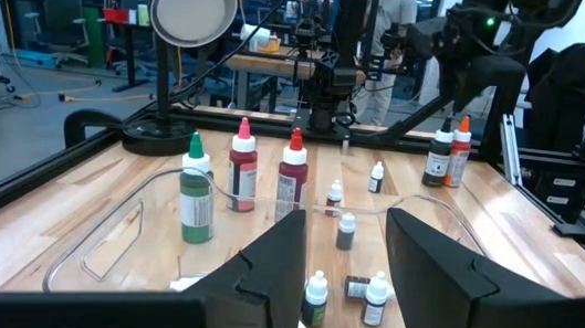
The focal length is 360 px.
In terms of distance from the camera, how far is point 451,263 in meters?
0.069

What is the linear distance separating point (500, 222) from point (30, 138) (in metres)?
3.168

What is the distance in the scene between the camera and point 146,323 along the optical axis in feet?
0.119

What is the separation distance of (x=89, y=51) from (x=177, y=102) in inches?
169.41

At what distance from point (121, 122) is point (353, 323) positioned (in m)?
0.552

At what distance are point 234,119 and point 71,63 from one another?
15.353 feet

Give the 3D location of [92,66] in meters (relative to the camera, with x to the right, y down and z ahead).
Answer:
(-2.383, -1.163, 4.425)

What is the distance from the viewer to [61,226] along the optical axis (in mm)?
410

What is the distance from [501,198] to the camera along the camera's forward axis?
1.950 feet

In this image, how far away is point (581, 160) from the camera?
2.499 ft

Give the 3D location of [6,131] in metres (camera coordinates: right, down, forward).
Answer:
(-2.157, -0.242, 2.835)

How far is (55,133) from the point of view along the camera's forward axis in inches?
114.48

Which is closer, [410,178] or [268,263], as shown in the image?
[268,263]

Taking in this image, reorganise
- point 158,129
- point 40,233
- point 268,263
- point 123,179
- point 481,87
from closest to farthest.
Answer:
point 268,263
point 40,233
point 481,87
point 123,179
point 158,129

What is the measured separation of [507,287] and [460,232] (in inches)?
18.19

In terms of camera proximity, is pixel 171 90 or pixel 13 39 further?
pixel 13 39

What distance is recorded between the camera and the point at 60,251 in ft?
1.220

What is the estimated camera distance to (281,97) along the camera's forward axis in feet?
9.377

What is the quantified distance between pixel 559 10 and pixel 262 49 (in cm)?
191.4

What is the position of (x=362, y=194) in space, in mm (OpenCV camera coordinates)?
(109, 48, 551)

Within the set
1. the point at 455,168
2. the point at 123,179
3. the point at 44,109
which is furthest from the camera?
the point at 44,109

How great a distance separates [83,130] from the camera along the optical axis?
665 millimetres

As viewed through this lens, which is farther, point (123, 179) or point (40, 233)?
point (123, 179)
